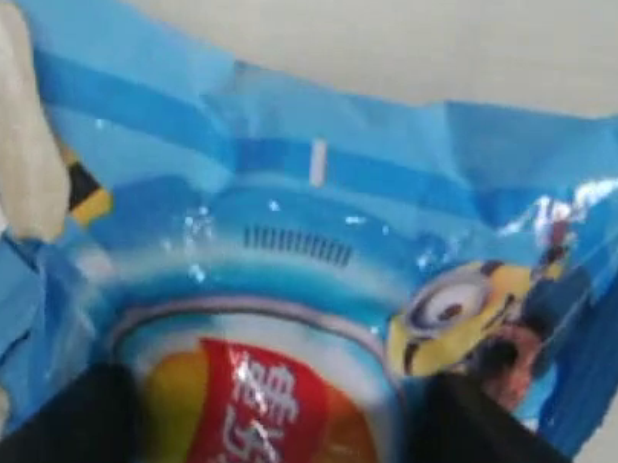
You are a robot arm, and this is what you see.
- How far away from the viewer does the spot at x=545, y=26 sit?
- Roughly 14.0 centimeters.
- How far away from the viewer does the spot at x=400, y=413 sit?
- Its depth is about 10.3 centimeters.
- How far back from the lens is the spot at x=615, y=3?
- I'd say 14.0 centimeters.
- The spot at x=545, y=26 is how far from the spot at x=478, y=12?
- I'd say 1.2 centimeters.
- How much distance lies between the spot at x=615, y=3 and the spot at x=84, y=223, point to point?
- Approximately 10.3 centimeters.
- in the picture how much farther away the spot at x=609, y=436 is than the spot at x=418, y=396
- It's 4.4 centimeters farther away.
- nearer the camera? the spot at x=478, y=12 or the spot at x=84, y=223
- The spot at x=84, y=223 is closest.
